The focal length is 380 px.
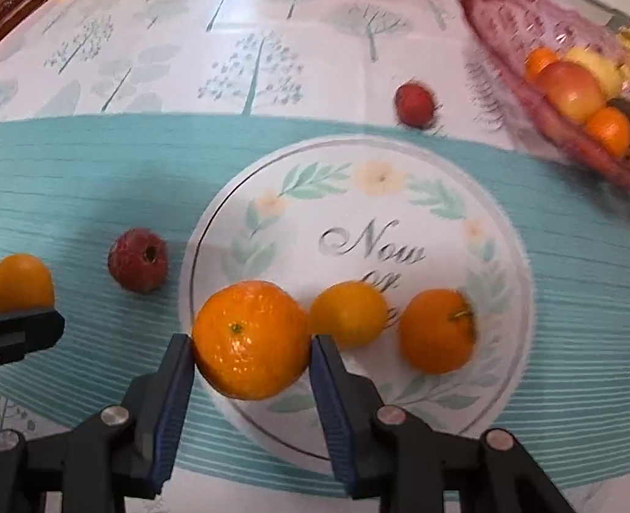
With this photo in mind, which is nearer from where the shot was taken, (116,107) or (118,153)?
(118,153)

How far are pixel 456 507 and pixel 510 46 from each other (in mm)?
368

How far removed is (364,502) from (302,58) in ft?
1.056

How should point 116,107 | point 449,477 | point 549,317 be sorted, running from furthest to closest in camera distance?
point 116,107, point 549,317, point 449,477

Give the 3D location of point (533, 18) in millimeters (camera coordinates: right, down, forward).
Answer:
(245, -242, 288)

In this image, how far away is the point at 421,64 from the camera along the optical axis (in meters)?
0.298

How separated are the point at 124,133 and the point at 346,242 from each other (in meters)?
0.188

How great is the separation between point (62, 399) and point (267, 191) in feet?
0.561

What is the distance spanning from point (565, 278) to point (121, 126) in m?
0.339

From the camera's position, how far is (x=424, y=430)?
78mm

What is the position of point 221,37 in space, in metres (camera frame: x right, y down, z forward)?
(-0.085, -0.215, 0.314)

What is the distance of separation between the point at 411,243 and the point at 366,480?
0.158 m

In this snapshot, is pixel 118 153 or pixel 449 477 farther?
pixel 118 153

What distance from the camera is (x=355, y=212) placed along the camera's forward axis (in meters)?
0.220

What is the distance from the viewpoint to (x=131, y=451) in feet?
0.221

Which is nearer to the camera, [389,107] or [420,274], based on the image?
[420,274]

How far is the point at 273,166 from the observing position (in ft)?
0.768

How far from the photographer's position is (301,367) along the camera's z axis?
11.7cm

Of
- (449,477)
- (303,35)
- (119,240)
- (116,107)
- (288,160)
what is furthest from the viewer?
(303,35)

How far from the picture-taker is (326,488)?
5.91 inches

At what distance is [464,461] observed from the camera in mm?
72

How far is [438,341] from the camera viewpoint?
0.155 metres

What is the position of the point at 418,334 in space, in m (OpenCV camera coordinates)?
(0.046, 0.034, 0.160)
